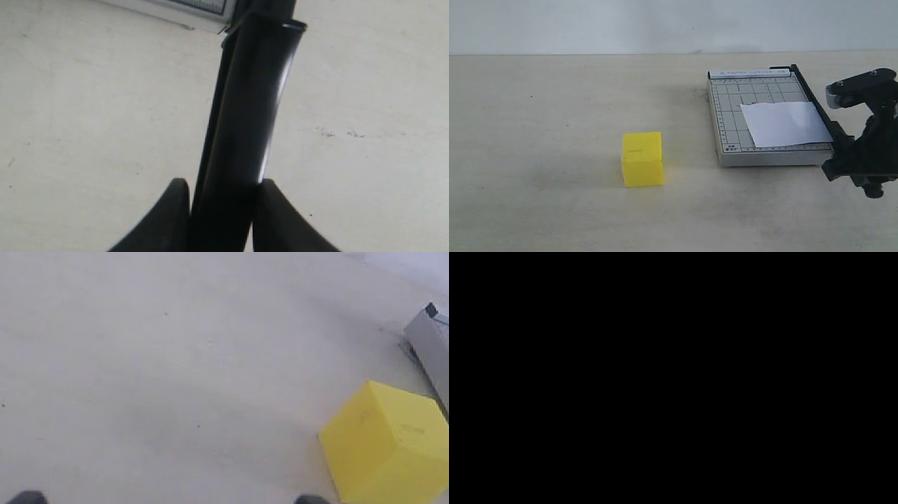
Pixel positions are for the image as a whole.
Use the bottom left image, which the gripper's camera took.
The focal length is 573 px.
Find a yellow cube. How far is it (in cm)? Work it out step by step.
Location: (390, 449)
Edges: (333, 480), (444, 417)
Span in pixels = sqrt((444 - 333)**2 + (480 - 417)**2) = 128 px
Physical span ~ 8.5 cm
Distance = focal length * physical span / span in pixels = 573 * 8.5 / 128 = 38.1 cm
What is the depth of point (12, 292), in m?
0.392
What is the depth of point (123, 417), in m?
0.356
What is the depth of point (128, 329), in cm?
41.8
